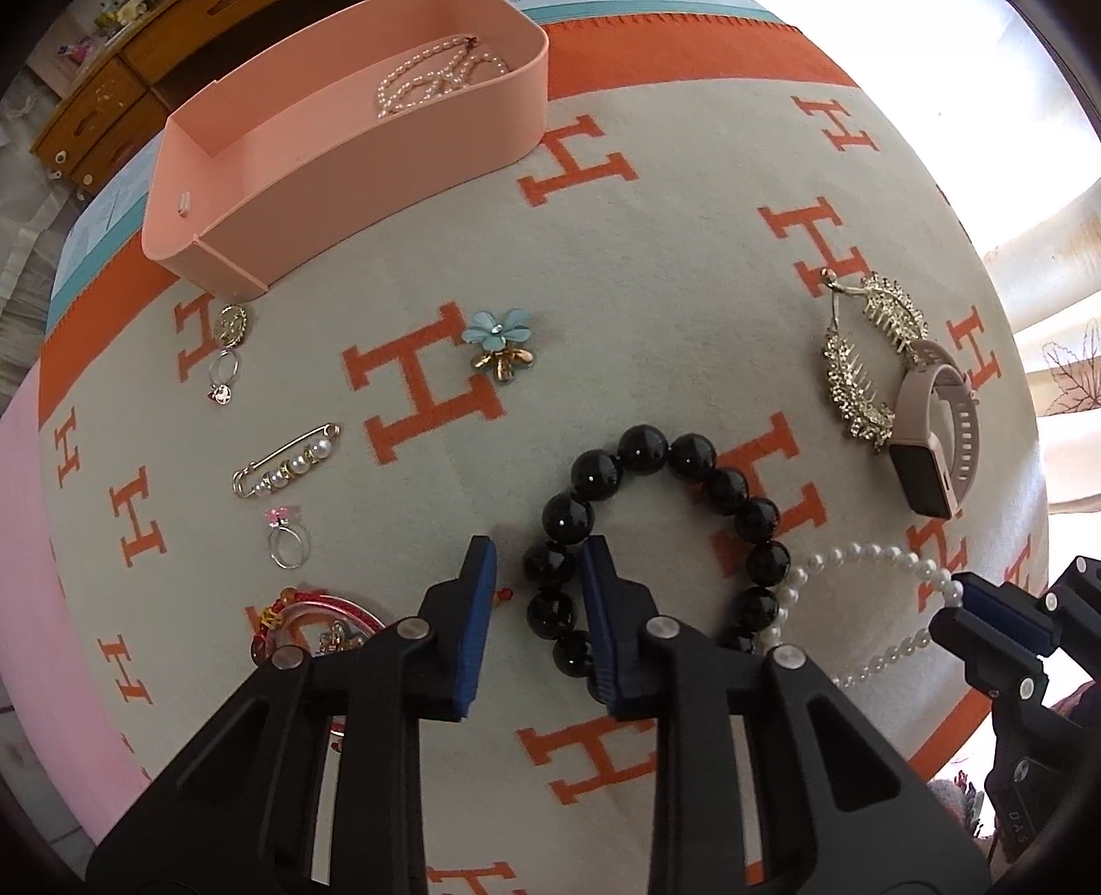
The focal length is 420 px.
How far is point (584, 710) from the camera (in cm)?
12.3
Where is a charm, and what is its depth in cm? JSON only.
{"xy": [499, 340], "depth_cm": 13.0}
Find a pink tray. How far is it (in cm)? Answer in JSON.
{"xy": [281, 160], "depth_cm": 15.2}
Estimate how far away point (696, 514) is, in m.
0.13
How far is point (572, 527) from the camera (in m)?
0.12
